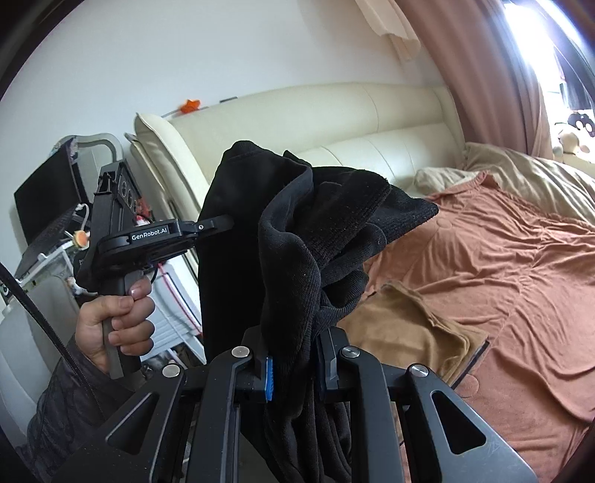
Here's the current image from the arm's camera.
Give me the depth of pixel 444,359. 29.5 cm
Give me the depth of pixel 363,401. 5.4 cm
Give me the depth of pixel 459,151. 114.5 cm
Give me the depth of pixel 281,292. 8.4 cm
